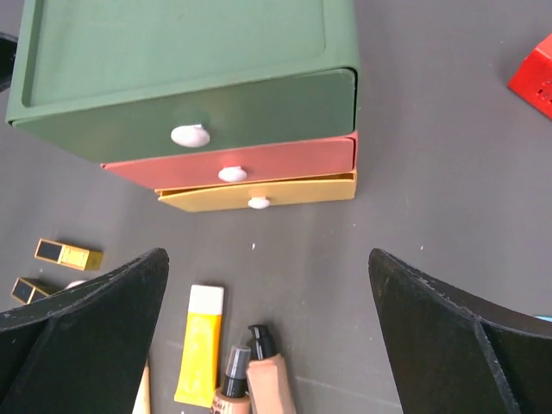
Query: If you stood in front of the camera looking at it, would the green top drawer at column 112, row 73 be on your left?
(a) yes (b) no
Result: (b) no
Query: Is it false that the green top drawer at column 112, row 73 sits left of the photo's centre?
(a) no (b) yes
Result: (a) no
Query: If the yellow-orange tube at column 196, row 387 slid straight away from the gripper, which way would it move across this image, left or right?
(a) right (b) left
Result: (b) left
